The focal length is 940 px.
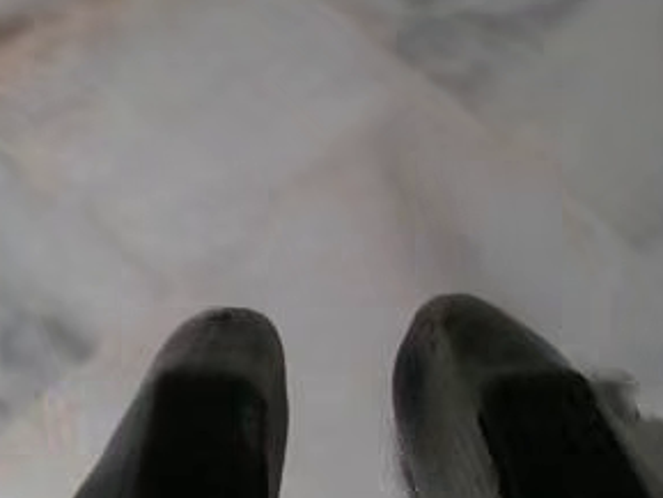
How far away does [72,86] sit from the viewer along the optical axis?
690 mm

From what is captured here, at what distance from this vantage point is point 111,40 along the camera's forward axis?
692 millimetres

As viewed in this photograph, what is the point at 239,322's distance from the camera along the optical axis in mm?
85

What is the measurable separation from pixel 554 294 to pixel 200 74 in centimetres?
29.2

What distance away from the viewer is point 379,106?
25.67 inches

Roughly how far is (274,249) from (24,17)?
28.1 cm

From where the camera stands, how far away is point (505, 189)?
637 mm

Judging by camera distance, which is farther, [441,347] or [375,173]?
[375,173]

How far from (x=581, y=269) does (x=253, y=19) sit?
0.29 metres

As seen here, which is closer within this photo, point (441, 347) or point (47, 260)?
point (441, 347)

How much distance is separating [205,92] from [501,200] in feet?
0.73

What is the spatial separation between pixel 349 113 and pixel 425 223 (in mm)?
94

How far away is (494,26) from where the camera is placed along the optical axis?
65.1 centimetres

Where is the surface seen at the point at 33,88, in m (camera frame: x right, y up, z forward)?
(-0.228, 0.123, 0.698)

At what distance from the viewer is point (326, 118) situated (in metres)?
0.66

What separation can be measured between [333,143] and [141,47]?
0.540 ft

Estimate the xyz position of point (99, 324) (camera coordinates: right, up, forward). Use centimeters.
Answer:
(-16.6, -5.4, 65.5)

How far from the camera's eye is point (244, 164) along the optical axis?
2.156 ft

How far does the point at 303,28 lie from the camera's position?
665 millimetres

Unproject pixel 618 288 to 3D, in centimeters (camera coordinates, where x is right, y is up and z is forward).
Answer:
(18.8, -2.6, 62.2)

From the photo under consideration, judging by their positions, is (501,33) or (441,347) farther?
(501,33)
